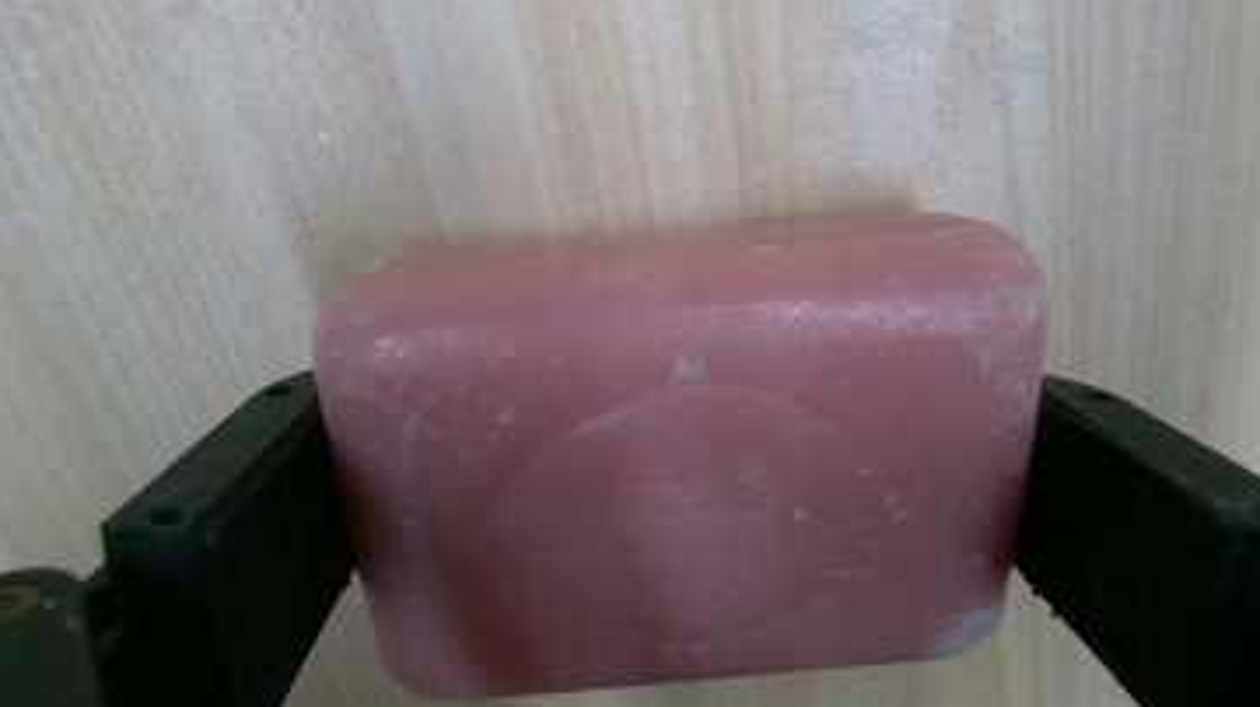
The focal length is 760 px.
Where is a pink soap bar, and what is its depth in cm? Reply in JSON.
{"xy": [680, 435], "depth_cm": 7.0}
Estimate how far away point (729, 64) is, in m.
0.092
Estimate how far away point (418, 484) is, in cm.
7.2
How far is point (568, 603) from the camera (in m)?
0.076
